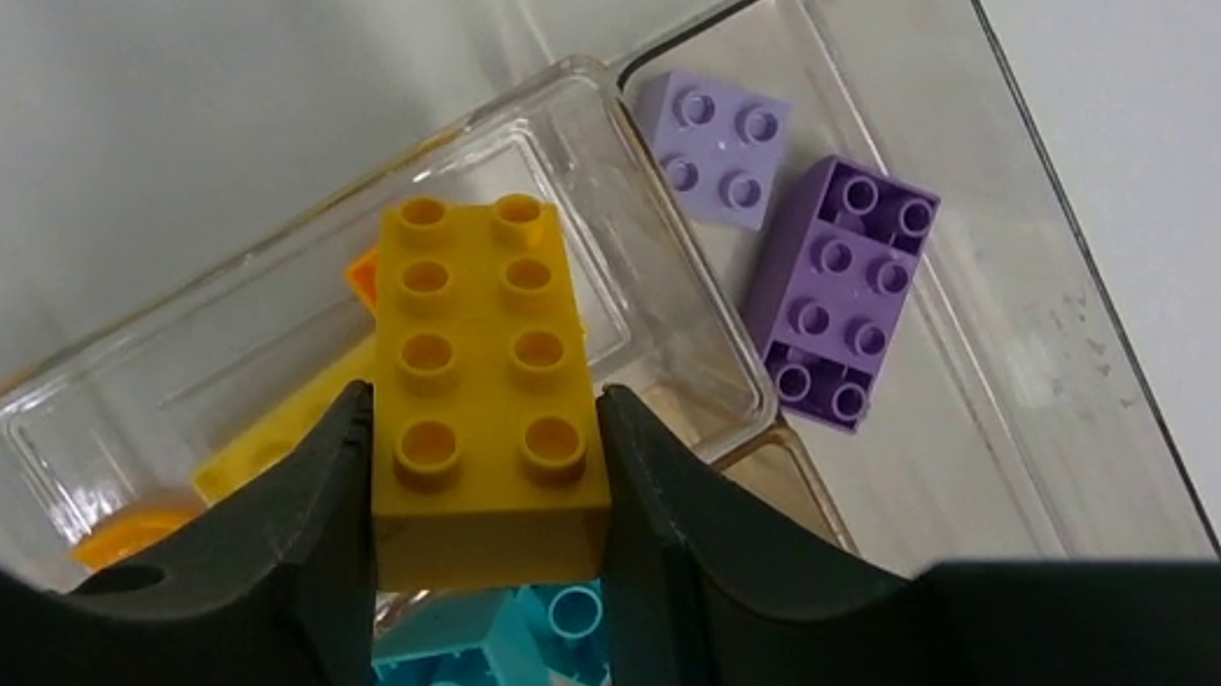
Fingers open to 1 centimeter. Is the yellow brick near (489, 467) too wide for them?

yes

The purple block near (717, 134) stays where it is. Does the yellow brick near (489, 467) need to be moved left or right to reach it?

right

In image coordinates, must the yellow brick near (489, 467) move up or down to reach the purple block near (717, 134)?

up

Okay, so there's the yellow brick near (489, 467). Is the purple block near (717, 134) farther from the camera than that, or closer?

farther

